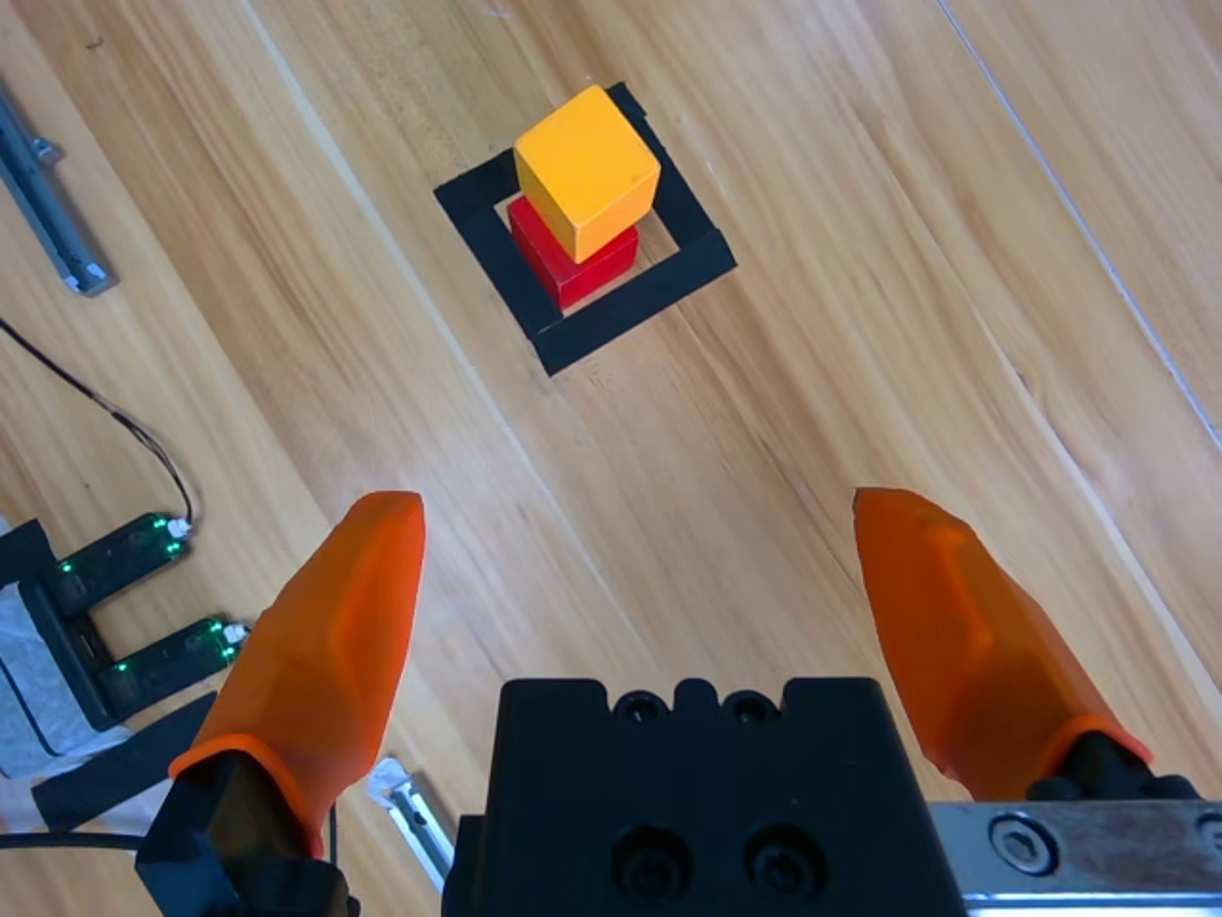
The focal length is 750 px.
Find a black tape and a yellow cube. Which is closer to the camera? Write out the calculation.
Black tape: pixel (562, 339), depth: about 34.5 cm
Yellow cube: pixel (587, 172), depth: about 26.7 cm
Depths: 26.7 < 34.5
Closer to the camera: yellow cube
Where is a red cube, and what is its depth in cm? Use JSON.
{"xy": [569, 281], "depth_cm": 31.4}
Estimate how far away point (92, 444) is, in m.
0.334
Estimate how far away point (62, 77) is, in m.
0.339
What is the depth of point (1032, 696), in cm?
9.7
